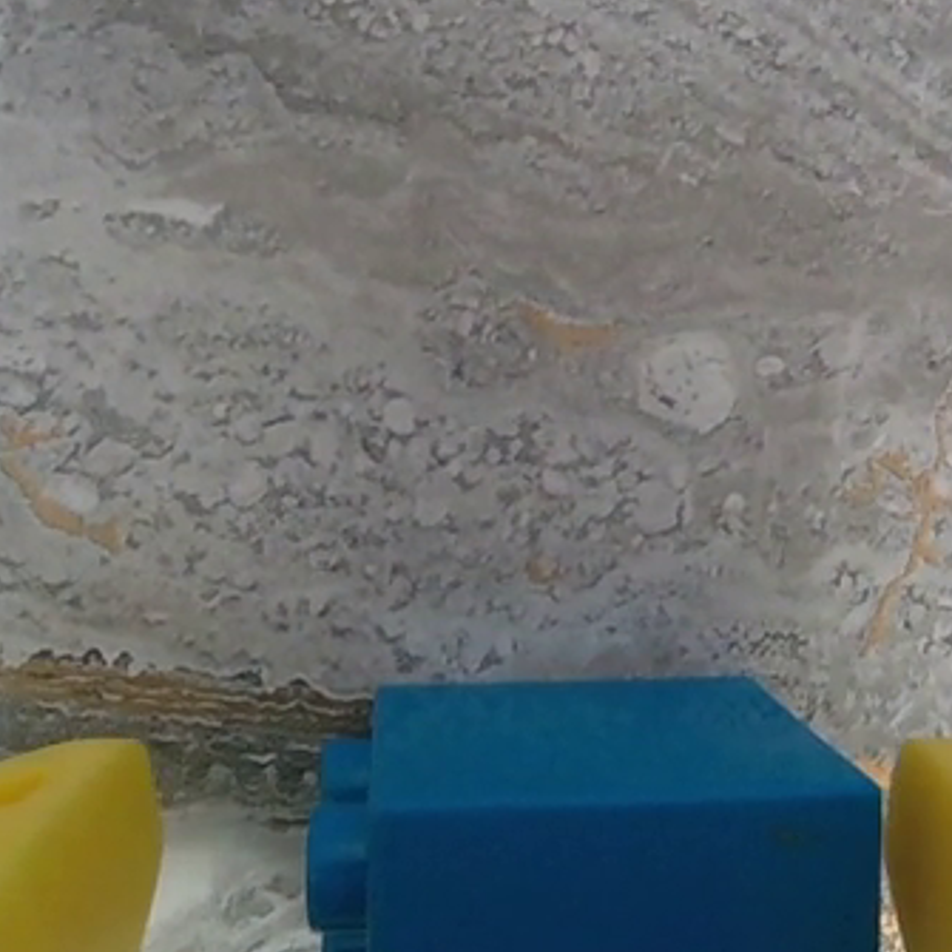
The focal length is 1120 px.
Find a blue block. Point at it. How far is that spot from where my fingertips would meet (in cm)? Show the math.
Where the fingertips would meet: at (521, 802), depth: about 9.3 cm
Blue block: at (564, 871), depth: about 8.0 cm
Ahead = object depth - fingertip depth = 8.0 - 9.3 = -1.3 cm
Right of the fingertips: about 0.3 cm
Down from the fingertips: about 0.0 cm
Total distance = sqrt(ahead^2 + right^2 + down^2) = sqrt((-1.3)^2 + 0.3^2 + 0.0^2) = 1.3 cm
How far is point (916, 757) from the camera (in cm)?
8.7
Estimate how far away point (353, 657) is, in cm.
11.0
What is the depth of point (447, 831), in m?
0.08
